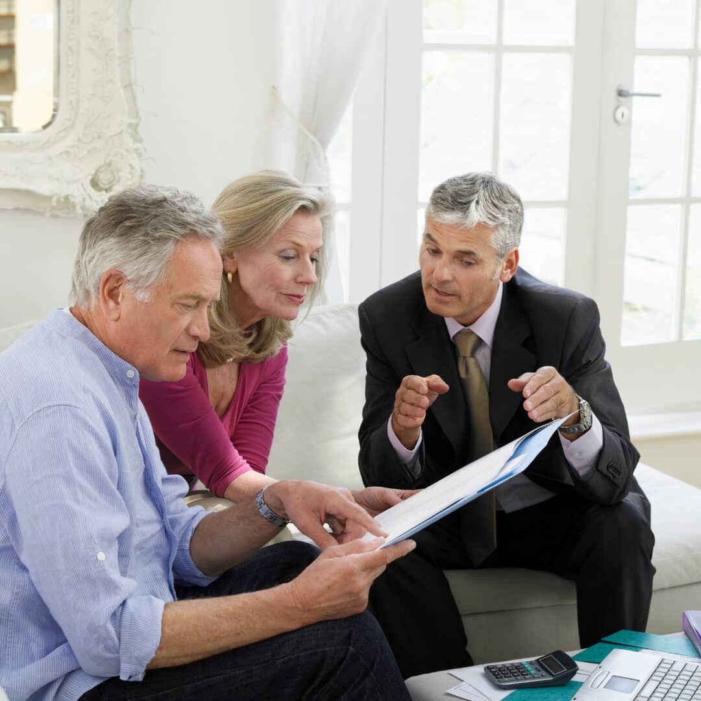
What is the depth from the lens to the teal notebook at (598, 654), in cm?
222.9
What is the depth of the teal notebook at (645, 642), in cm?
225.5
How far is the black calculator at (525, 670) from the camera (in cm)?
217.0
